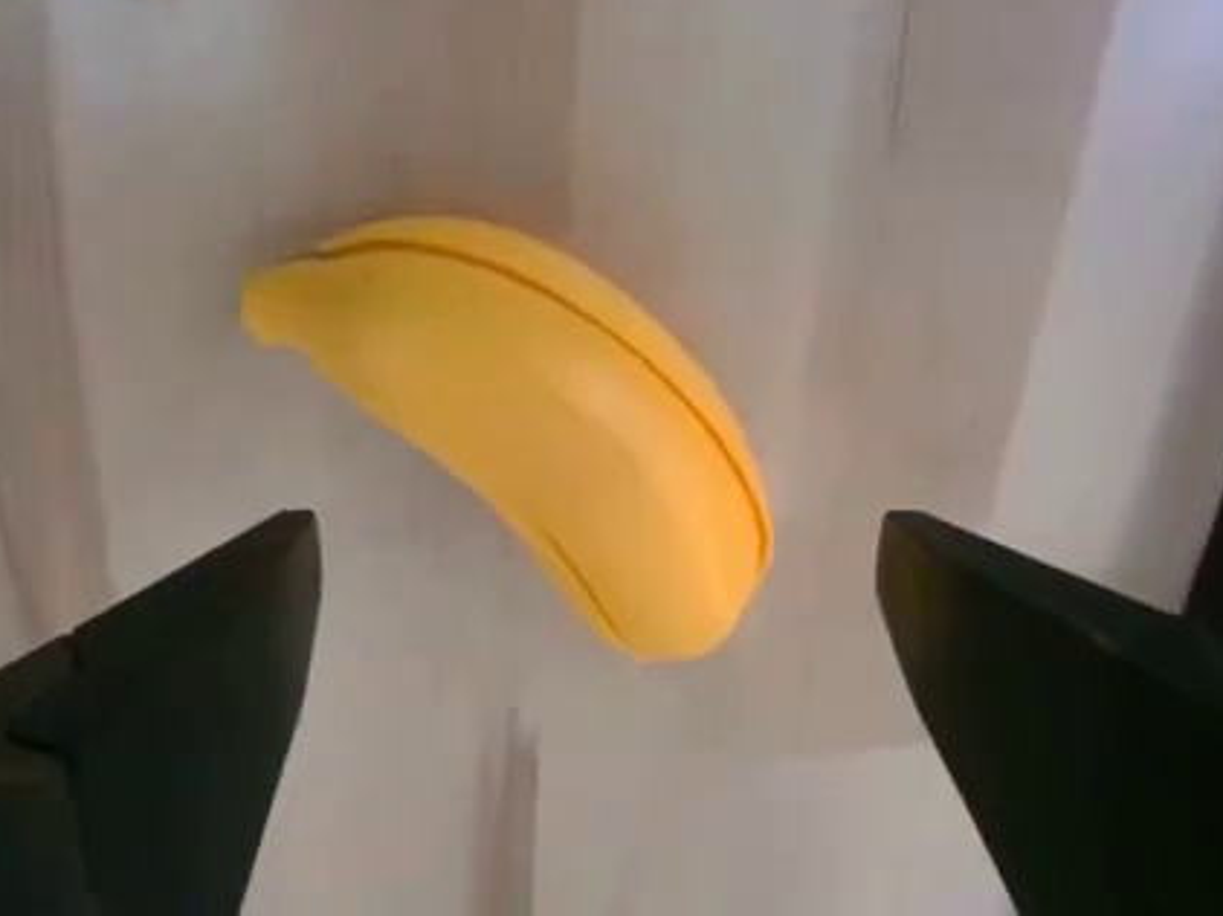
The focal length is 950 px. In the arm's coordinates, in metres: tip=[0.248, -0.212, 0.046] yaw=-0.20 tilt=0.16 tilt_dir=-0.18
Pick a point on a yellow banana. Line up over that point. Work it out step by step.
Yellow banana: pixel (517, 465)
Spot straight below the gripper: (581, 452)
Error right in the image ≈ -0.009 m
Error up in the image ≈ -0.003 m
Image right, in the arm's axes = (cos(yaw), sin(yaw)) = (cos(-0.20), sin(-0.20)) = (0.980, -0.199)
Image up, in the arm's axes = (-sin(yaw), cos(yaw)) = (0.199, 0.980)
Move = error right * image right + error up * image up = -0.009 * (0.980, -0.199) + (-0.003) * (0.199, 0.980) = (-0.009, -0.001) m
New position = tip + move = (0.248, -0.212) + (-0.009, -0.001) = (0.239, -0.213) m
Distance to move = sqrt((-0.009)^2 + (-0.001)^2) = 0.009 m
Already lined up (within 0.02 m)? 0.009 < 0.02, so yes
